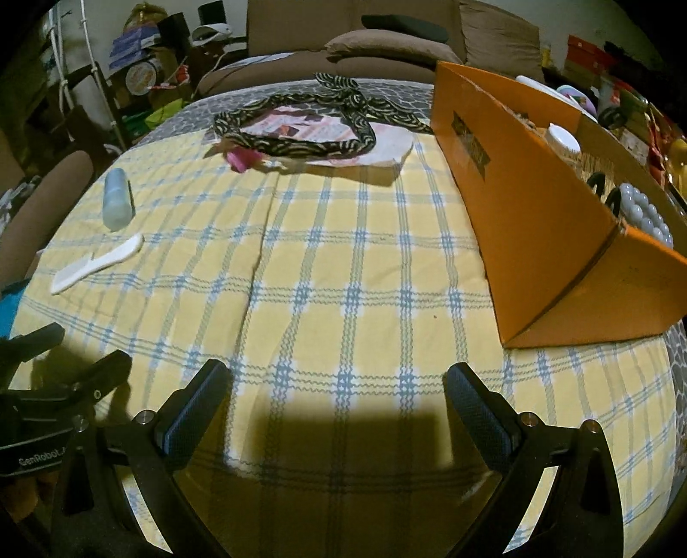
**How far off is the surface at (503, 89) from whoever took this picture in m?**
0.23 metres or so.

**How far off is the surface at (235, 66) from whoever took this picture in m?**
0.79 metres or so.

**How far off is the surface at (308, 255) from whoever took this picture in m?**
0.16 metres or so.

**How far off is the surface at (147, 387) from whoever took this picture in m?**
0.11 metres or so.

